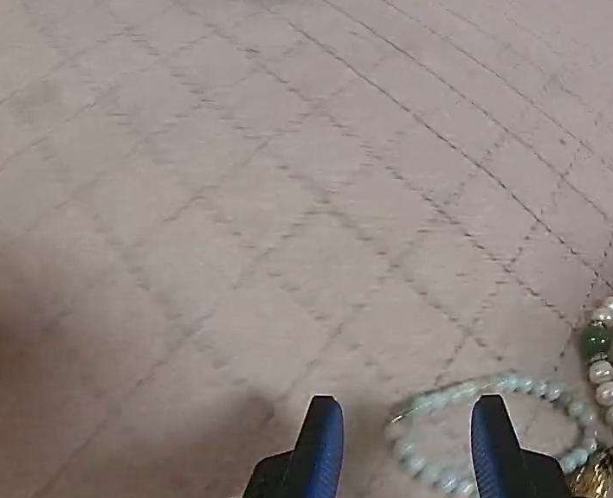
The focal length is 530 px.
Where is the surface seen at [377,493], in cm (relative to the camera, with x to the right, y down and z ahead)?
(1.8, 7.0, 14.0)

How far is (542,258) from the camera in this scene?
0.649 feet

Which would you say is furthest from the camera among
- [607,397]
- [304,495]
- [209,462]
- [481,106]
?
[481,106]

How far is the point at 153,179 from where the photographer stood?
190 mm

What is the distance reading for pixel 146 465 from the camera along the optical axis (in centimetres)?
13.6

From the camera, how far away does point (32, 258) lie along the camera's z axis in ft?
0.54

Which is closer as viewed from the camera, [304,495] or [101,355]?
[304,495]

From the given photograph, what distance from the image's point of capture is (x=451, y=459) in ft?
0.49

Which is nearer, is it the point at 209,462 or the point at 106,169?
the point at 209,462

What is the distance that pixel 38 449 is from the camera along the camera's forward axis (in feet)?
0.43

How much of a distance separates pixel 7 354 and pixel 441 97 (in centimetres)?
21.1

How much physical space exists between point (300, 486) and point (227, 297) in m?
0.09

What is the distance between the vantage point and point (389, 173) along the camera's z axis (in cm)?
20.8

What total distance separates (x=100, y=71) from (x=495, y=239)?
0.19 m

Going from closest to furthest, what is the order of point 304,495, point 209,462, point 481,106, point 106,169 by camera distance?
point 304,495, point 209,462, point 106,169, point 481,106

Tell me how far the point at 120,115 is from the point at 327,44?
0.11m

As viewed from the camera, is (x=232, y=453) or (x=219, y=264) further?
(x=219, y=264)

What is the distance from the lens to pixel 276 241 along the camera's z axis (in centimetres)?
18.3

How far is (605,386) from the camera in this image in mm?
164

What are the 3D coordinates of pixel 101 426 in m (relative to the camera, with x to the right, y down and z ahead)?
(-0.061, 0.049, 0.139)

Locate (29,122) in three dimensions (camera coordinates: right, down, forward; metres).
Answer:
(-0.118, -0.053, 0.198)

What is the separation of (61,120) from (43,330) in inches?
3.63

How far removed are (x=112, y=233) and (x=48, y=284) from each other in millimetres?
28
